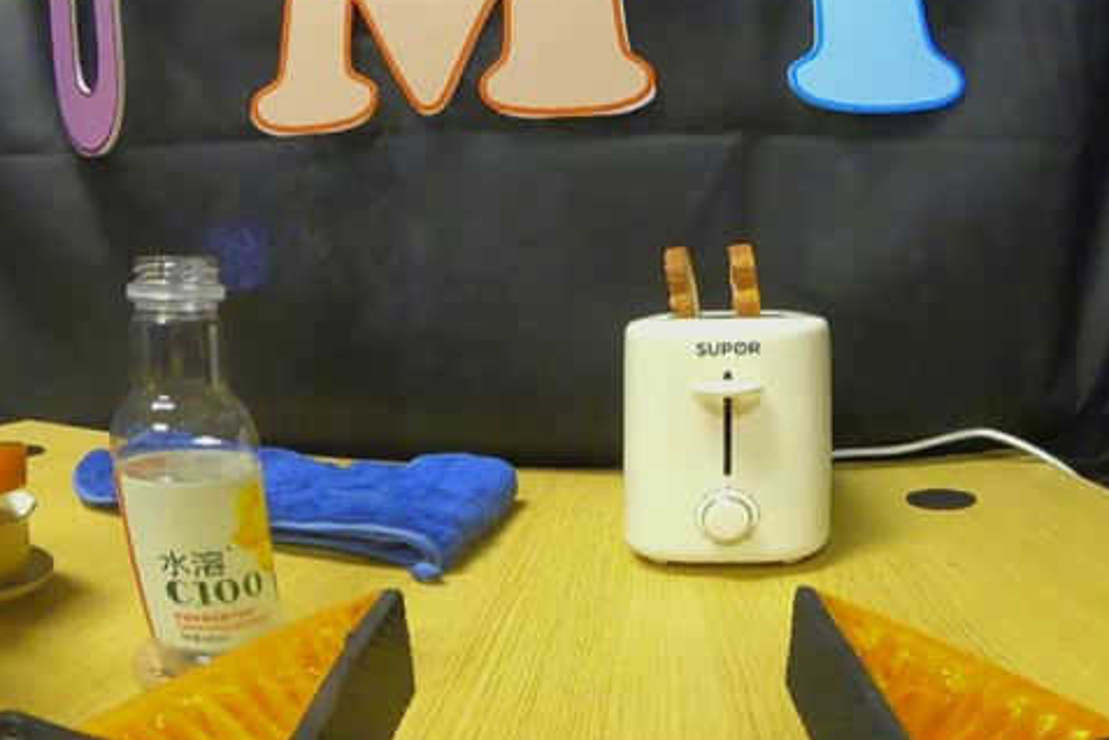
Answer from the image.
Scanning the image from left to right, is the white toaster passed before the bottle seen at (182, 443)?
no
Claim one: the white toaster sits left of the bottle seen at (182, 443). Claim two: the white toaster sits right of the bottle seen at (182, 443). Which claim is false, the second claim or the first claim?
the first claim
If a photographer sorted just the white toaster and the bottle seen at (182, 443) into near and far layers, would the white toaster go in the background or the foreground?
the background
